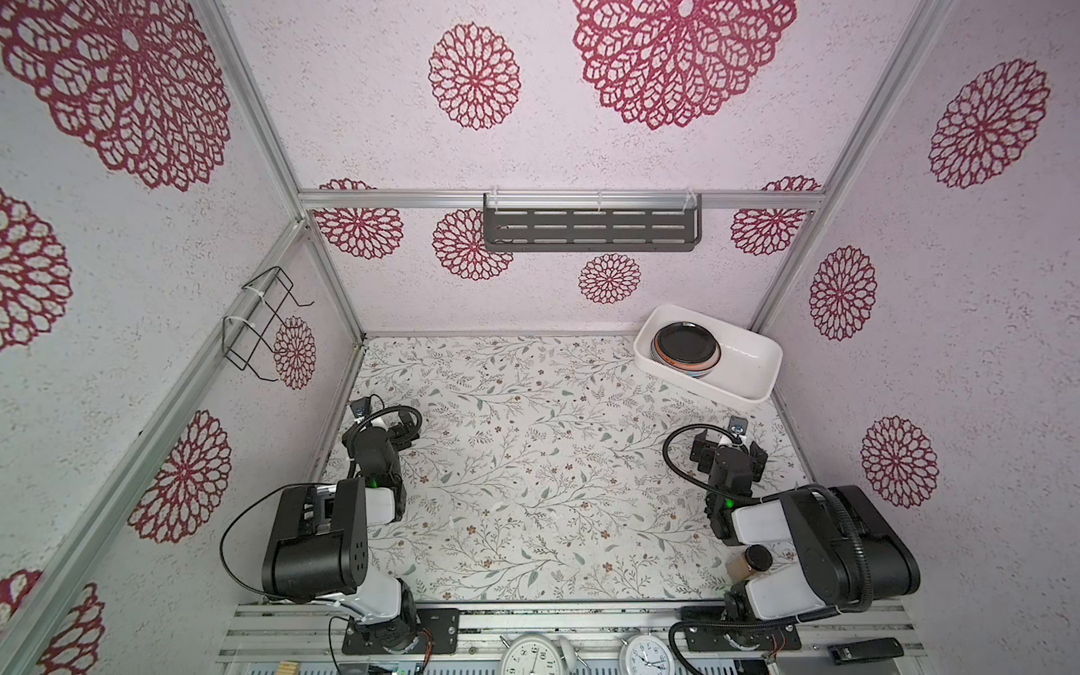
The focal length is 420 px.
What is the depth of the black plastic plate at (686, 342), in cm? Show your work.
Opposite edges: (657, 335), (716, 348)
True size ≈ 15.8 cm
Size in the image = √((716 − 657)² + (348 − 335)²) = 60 px
Distance from the camera = focal length × true size ÷ size in the image = 420 × 15.8 ÷ 60 = 110.6 cm
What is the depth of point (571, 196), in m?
0.947
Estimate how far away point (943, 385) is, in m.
0.707
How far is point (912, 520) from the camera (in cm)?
76.4
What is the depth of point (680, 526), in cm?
88.2
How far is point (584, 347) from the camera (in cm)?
122.0
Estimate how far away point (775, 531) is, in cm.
58.9
